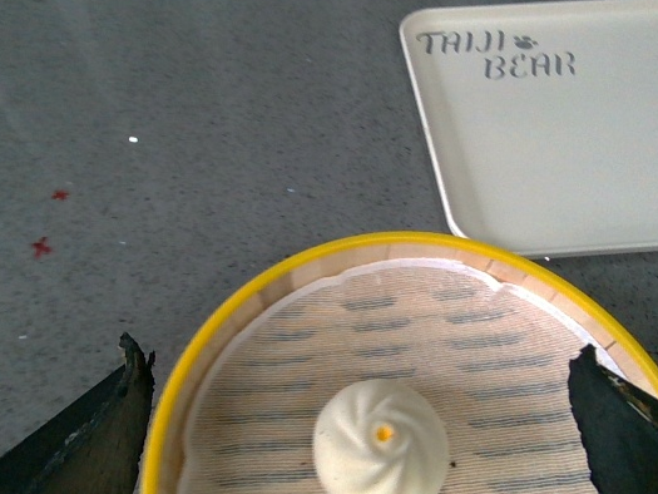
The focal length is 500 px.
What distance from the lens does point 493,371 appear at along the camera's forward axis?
0.246 meters

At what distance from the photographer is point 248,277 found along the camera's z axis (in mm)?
302

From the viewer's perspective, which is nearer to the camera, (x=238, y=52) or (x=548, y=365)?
(x=548, y=365)

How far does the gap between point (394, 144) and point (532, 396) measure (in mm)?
207

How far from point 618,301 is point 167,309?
0.267 meters

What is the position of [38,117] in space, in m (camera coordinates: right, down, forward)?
(-0.235, -0.105, 0.397)

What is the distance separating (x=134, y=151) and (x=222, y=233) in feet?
0.365

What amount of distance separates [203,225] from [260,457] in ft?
0.532

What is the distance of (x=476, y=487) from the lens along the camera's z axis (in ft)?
0.711

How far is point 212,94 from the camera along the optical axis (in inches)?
16.27

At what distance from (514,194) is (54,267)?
30.8cm

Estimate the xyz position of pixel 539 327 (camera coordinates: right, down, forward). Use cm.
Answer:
(10.4, 4.0, 24.9)

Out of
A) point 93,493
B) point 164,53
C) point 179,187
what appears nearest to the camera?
point 93,493

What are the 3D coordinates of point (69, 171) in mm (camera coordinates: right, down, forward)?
(-190, -56, 361)

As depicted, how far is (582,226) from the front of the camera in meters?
0.333

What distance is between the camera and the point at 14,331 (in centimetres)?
28.4

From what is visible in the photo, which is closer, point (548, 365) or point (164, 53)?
point (548, 365)

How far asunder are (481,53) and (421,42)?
0.177ft

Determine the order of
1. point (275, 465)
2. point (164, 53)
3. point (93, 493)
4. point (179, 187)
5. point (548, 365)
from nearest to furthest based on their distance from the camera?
point (93, 493) < point (275, 465) < point (548, 365) < point (179, 187) < point (164, 53)

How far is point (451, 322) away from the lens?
25.9cm

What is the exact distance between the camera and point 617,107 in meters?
0.413

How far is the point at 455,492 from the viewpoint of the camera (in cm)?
21.6
